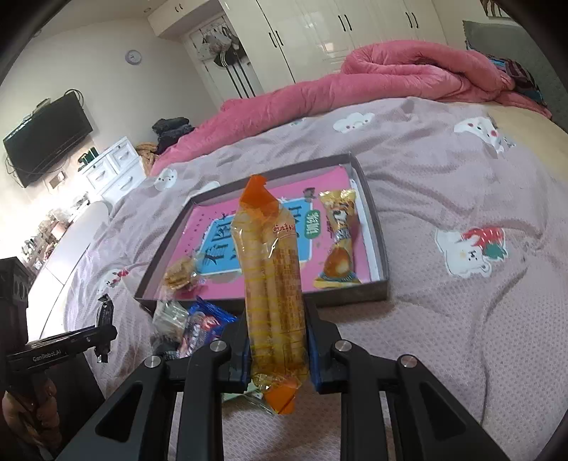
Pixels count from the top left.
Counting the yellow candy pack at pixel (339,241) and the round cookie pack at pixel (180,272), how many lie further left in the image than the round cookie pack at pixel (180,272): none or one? None
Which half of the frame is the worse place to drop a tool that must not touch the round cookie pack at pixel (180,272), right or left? Left
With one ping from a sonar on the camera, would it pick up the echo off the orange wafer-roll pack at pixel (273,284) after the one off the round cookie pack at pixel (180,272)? No
